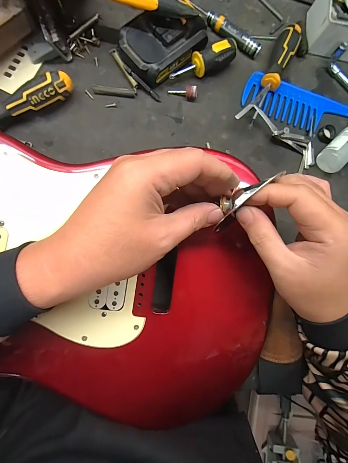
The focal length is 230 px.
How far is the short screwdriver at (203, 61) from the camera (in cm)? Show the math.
Edge pixels: (169, 78), (237, 46)
Real size across the line of sight ≈ 10.2 cm
Size in pixels = √((237 − 169)² + (78 − 46)²) = 75 px
Depth = focal length × real size ÷ size in pixels = 230 × 10.2 ÷ 75 = 31.3 cm
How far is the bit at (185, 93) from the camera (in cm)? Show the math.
Edge pixels: (167, 93), (197, 93)
Real size across the line of sight ≈ 4.1 cm
Size in pixels = 197 − 167 = 30 px
Depth = focal length × real size ÷ size in pixels = 230 × 4.1 ÷ 30 = 31.4 cm
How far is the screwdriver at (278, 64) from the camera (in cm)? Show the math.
Edge pixels: (299, 22), (257, 105)
Real size across the line of sight ≈ 13.0 cm
Size in pixels = √((299 − 257)² + (105 − 22)²) = 93 px
Depth = focal length × real size ÷ size in pixels = 230 × 13.0 ÷ 93 = 32.2 cm
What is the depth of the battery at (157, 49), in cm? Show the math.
Edge pixels: (132, 70), (200, 17)
Real size across the line of sight ≈ 11.4 cm
Size in pixels = √((200 − 132)² + (70 − 17)²) = 86 px
Depth = focal length × real size ÷ size in pixels = 230 × 11.4 ÷ 86 = 30.5 cm
